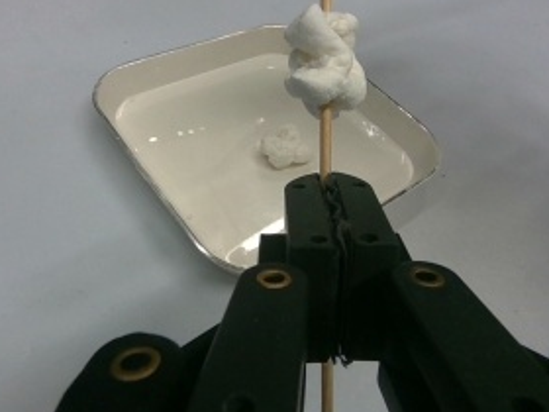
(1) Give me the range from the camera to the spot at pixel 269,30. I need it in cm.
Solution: The spot at pixel 269,30 sits about 28.4 cm away.
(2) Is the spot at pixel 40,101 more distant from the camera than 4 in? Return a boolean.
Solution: true
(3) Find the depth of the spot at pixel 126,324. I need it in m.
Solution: Roughly 0.172 m from the viewpoint.
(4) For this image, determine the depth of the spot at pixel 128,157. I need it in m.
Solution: About 0.206 m.
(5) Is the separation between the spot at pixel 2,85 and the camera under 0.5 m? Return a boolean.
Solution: true
